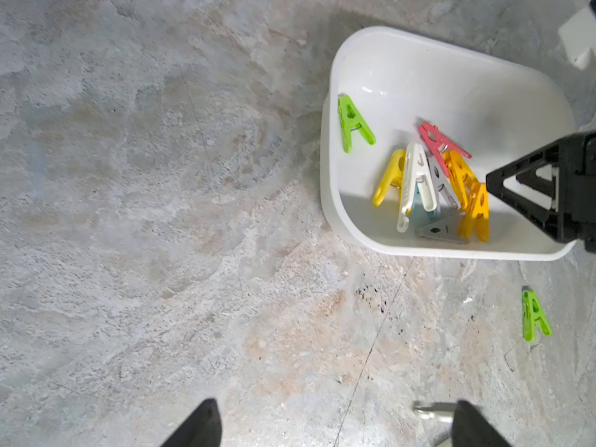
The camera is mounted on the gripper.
To get the yellow clothespin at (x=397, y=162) out of the picture by the longest sideways route, do I slide it left or right?
(1) right
(2) left
Answer: 2
Would the yellow clothespin mostly fit inside a crop of the image's right half?
(1) yes
(2) no
Answer: 1
